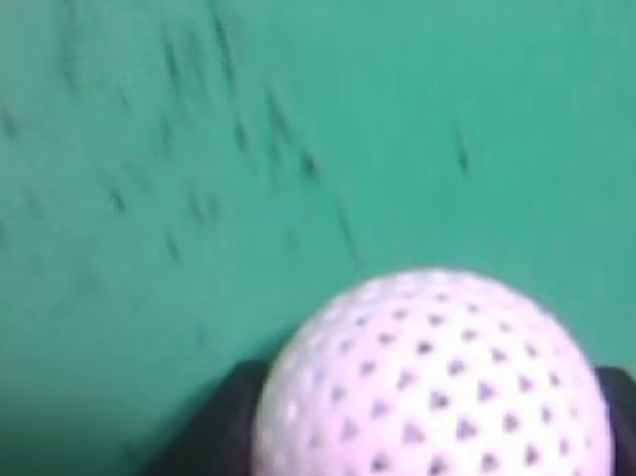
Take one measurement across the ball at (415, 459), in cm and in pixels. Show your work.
Actual span ≈ 3.8 cm
Opposite edges: (253, 459), (612, 459)
Span in the image = 612 - 253 = 359 px
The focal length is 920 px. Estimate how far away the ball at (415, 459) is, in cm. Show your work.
Distance = focal length · actual span / span in the image = 920 · 3.8 / 359 = 9.7 cm
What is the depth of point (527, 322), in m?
0.111
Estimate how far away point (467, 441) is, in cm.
9.9
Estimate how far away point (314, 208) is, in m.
0.134
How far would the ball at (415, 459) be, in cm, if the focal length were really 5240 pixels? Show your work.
Distance = focal length · actual span / span in the image = 5240 · 3.8 / 359 = 55.5 cm
